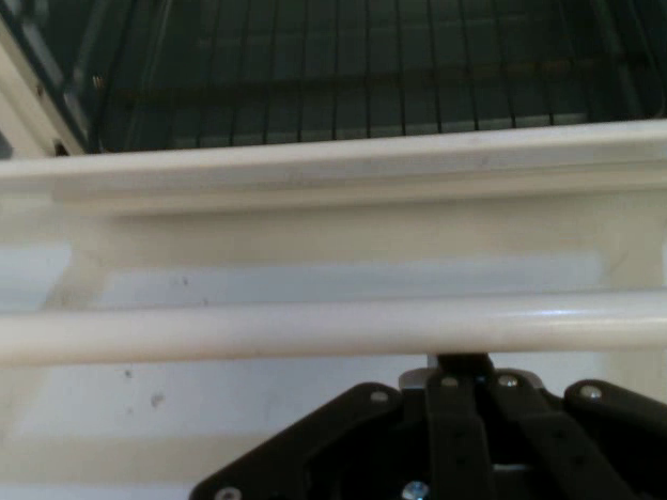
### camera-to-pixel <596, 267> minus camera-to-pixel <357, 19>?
-15.7 centimetres.

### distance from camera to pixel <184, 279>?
43.9 centimetres.

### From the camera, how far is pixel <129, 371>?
40.7 centimetres.

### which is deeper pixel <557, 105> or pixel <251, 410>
Pixel <557, 105>.

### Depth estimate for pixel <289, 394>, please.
38.6 centimetres.

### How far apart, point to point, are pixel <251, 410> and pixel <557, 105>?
30.9 centimetres.

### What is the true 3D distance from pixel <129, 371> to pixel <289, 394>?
10.3 centimetres.

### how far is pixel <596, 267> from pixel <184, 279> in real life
26.7 centimetres.

